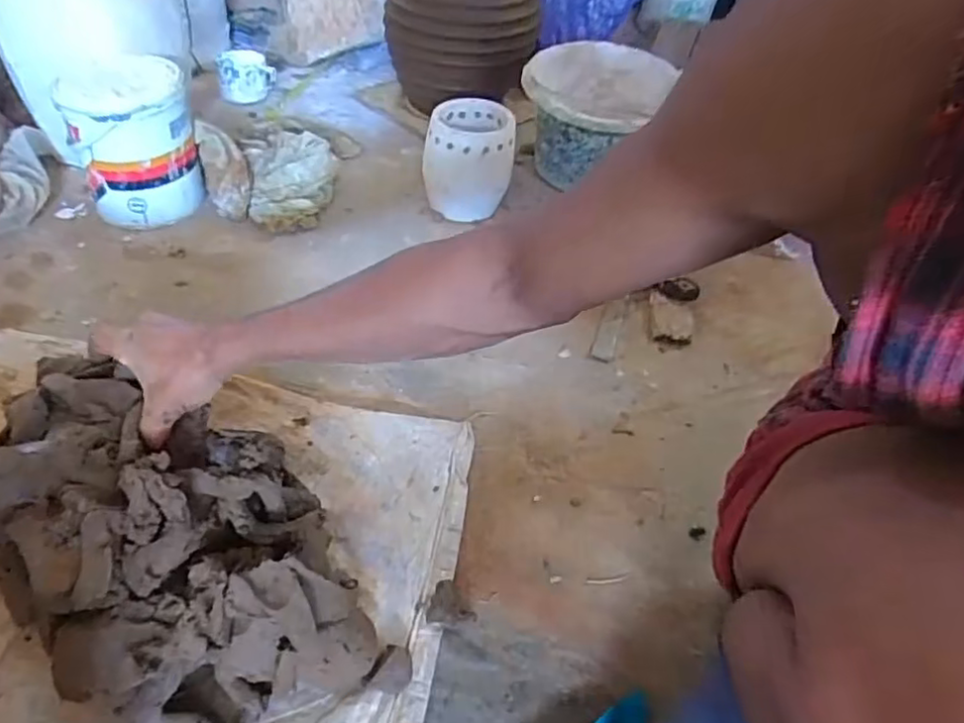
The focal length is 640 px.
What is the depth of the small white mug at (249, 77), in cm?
126.9
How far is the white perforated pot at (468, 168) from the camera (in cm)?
97.9
